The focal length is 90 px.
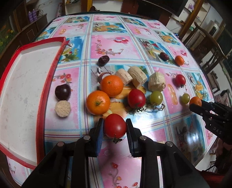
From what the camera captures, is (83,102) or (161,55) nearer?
(83,102)

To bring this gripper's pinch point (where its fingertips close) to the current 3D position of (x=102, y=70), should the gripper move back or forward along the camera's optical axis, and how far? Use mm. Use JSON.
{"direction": "forward", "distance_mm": 39}

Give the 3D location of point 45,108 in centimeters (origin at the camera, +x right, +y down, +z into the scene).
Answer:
(-11.8, 1.8, 11.5)

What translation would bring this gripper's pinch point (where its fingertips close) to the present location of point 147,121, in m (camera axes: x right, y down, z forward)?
(0.055, 0.007, 0.012)

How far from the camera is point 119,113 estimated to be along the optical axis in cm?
14.1

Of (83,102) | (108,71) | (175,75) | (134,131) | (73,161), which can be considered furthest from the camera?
(175,75)

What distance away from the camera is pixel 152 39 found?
0.271m

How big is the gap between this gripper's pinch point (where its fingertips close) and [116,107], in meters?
0.023

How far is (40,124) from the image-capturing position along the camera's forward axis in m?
0.094

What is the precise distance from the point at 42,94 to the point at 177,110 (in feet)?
0.852

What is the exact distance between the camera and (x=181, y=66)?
0.236 m

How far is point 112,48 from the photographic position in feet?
0.663

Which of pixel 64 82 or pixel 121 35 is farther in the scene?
pixel 121 35

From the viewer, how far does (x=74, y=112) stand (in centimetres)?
13.0

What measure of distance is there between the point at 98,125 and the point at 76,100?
0.215ft

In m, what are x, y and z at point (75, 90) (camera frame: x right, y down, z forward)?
(-0.069, -0.013, 0.145)

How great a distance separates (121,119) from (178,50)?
1.308ft

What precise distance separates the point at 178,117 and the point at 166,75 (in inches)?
4.20

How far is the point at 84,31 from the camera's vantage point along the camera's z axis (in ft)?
0.752

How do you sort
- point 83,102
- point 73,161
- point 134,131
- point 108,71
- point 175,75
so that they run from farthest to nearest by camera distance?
1. point 175,75
2. point 108,71
3. point 83,102
4. point 134,131
5. point 73,161

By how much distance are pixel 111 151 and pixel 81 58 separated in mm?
189

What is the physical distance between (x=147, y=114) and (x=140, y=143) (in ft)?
0.269

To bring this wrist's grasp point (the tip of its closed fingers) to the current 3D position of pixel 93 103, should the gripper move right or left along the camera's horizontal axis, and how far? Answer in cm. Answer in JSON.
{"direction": "left", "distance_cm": 2.8}

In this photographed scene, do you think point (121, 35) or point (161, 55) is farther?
point (121, 35)

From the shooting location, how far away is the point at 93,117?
5.21 inches

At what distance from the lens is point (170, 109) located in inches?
6.27

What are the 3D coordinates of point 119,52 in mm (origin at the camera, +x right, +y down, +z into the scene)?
(10, -110, 199)
